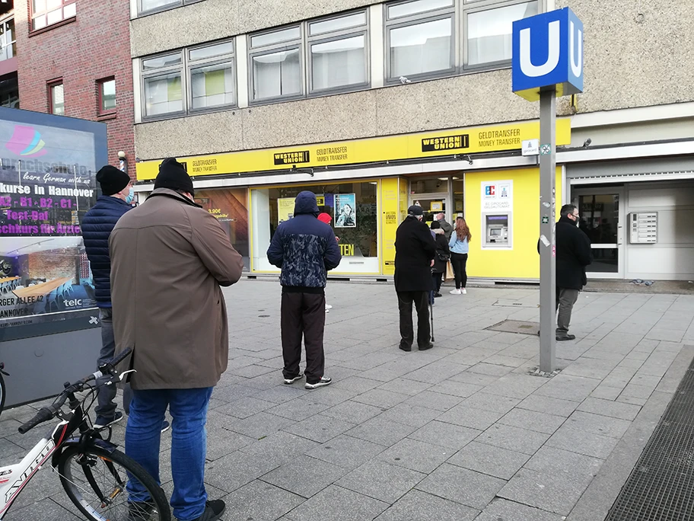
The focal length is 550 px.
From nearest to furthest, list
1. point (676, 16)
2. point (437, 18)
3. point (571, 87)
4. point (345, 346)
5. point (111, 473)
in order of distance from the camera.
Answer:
point (111, 473)
point (571, 87)
point (345, 346)
point (676, 16)
point (437, 18)

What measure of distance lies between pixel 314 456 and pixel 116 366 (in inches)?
64.2

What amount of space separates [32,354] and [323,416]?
8.79 feet

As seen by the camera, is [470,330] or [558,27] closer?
[558,27]

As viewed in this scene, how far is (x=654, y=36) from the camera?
1084cm

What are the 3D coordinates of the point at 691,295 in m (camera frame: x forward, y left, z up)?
(10.52, -6.54, -0.66)

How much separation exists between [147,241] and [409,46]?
39.8ft

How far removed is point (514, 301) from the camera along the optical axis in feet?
34.8

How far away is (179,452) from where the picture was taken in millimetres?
2754

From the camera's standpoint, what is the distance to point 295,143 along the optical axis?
14844 millimetres

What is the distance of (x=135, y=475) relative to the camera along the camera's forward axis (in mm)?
2639

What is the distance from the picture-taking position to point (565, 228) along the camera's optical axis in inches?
279

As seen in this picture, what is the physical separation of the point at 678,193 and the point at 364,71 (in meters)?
7.81

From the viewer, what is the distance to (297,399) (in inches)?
199

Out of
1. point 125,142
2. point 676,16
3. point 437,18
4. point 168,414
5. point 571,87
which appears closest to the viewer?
point 168,414

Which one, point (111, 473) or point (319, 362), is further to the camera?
point (319, 362)

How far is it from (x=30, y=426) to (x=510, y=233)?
1145 cm

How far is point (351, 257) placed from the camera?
14.8 m

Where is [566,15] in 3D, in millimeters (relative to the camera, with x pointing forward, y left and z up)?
(5246, -2080, 2318)

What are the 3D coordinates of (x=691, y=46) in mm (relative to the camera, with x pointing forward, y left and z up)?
(10594, -6587, 4098)

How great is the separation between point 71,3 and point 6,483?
20.2m

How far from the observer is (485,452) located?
12.5ft
